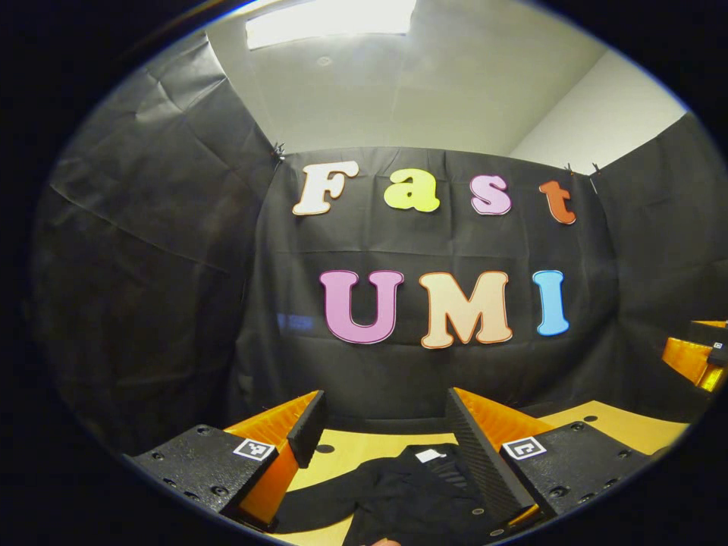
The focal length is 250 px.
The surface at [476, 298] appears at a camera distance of 74.8 cm.
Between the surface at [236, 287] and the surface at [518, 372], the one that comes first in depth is the surface at [518, 372].
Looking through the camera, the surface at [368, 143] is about 244.7 cm away.
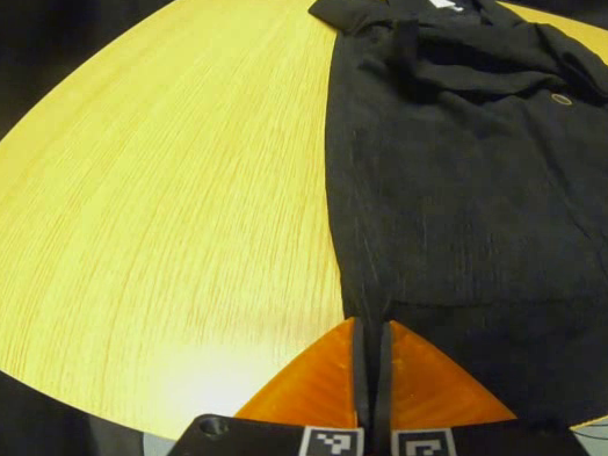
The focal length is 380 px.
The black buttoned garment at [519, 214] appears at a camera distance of 18.4 cm.
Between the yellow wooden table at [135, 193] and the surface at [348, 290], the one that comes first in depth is the surface at [348, 290].
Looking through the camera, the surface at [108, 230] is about 18.3 cm away.
